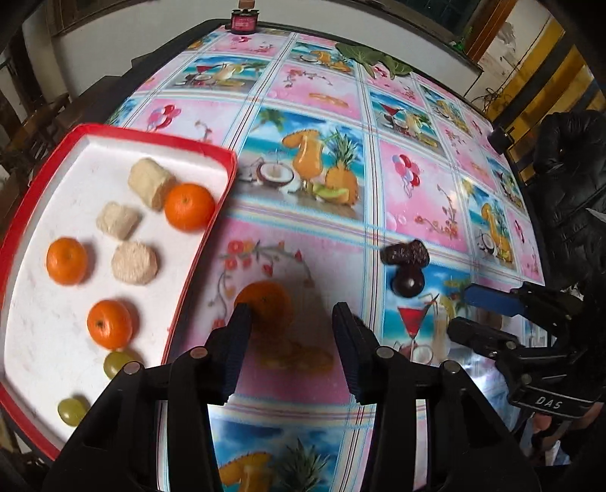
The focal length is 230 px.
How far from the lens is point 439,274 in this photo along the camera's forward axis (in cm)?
19.7

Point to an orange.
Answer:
[265, 305]

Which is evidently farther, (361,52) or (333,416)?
(361,52)

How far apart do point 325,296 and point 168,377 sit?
125 mm

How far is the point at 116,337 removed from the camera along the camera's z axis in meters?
0.106

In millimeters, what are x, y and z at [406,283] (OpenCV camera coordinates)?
(92, 28, 167)

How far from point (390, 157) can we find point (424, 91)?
0.333 meters

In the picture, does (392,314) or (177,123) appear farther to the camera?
(177,123)

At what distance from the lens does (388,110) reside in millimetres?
288

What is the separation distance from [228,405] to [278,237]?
13.0 centimetres

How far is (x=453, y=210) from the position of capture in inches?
9.25

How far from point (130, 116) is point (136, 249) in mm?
204

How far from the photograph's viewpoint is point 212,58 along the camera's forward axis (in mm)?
275

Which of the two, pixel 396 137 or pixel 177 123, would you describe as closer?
pixel 177 123

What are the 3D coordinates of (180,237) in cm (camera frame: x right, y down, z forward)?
(-8.3, -0.8, 16.0)

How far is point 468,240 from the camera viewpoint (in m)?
0.224

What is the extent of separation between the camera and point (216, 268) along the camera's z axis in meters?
0.162

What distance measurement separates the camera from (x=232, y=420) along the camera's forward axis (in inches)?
4.86

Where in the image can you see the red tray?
(197, 242)
